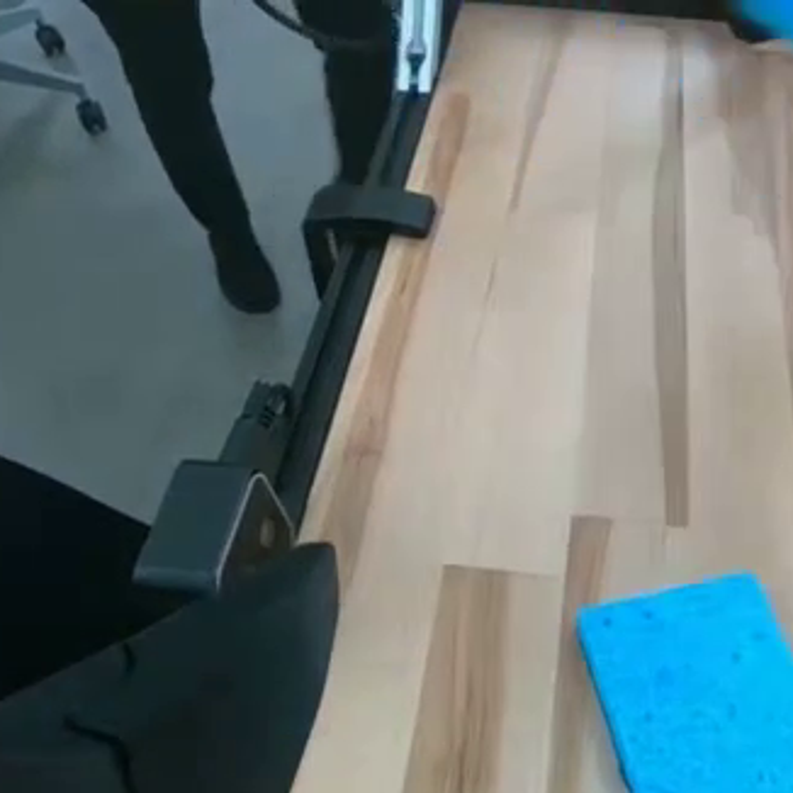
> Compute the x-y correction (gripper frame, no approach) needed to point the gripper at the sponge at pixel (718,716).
right: 56 millimeters / down: 113 millimeters
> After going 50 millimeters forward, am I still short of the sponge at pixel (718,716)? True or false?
true
